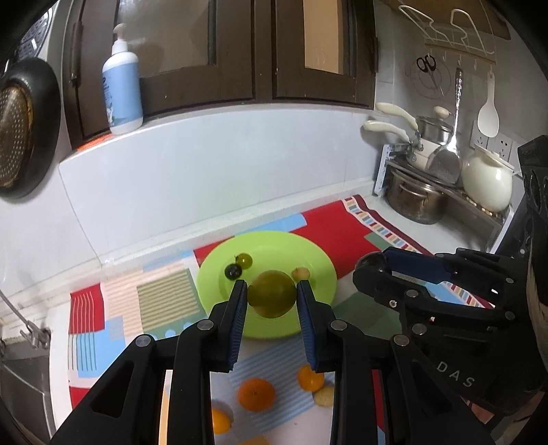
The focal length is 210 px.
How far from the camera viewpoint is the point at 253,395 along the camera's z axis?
6.53 inches

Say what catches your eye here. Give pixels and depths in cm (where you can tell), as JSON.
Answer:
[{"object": "rack", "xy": [477, 203]}, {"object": "green plate", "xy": [318, 261], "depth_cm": 34.5}, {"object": "green round fruit", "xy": [272, 294], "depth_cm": 10.9}, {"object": "soap bottle", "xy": [121, 85], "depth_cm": 18.0}]

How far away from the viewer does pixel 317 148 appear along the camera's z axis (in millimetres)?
411

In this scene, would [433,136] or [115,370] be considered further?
[433,136]

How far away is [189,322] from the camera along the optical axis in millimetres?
266

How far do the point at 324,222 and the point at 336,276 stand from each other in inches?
5.94

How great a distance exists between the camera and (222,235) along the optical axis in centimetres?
38.9

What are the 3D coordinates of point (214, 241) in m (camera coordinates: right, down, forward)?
(-0.108, 0.017, 0.384)

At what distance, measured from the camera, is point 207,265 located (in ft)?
1.096

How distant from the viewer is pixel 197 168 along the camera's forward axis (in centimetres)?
31.3

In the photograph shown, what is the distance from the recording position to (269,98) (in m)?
0.363

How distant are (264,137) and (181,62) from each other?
0.216 m

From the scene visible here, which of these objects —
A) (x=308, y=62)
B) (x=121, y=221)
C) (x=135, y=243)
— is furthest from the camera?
(x=308, y=62)

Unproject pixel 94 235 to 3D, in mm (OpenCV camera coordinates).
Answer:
(-302, 5, 264)

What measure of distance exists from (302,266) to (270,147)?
8.53 inches

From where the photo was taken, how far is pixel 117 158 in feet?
0.765

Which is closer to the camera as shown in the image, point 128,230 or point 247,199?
point 128,230

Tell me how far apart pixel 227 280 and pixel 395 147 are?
1.804 ft
